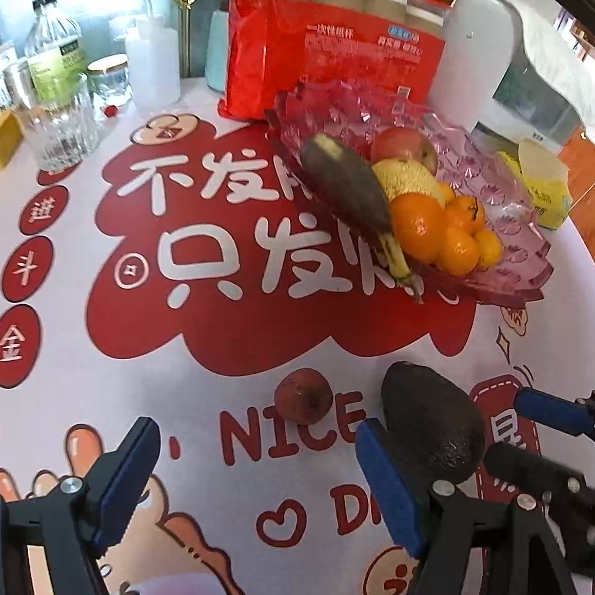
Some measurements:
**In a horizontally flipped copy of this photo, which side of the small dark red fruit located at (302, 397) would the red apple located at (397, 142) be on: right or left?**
Left

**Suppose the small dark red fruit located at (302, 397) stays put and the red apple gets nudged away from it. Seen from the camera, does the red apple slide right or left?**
Right

